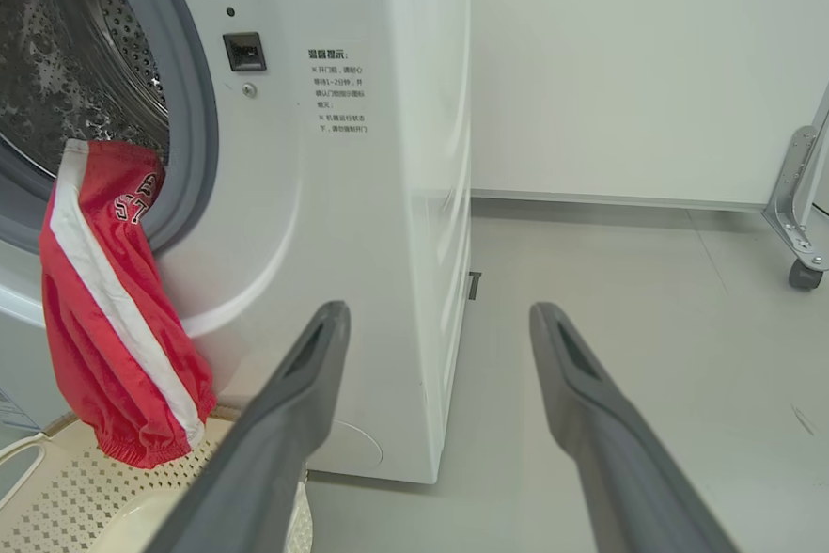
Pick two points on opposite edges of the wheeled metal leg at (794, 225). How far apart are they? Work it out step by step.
True span ≈ 25.1 cm
Opposite edges: (788, 151), (800, 288)
Span in the image = √((800 − 788)² + (288 − 151)²) = 138 px
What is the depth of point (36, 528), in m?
0.436
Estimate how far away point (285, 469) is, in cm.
7.6
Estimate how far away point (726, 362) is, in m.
0.667
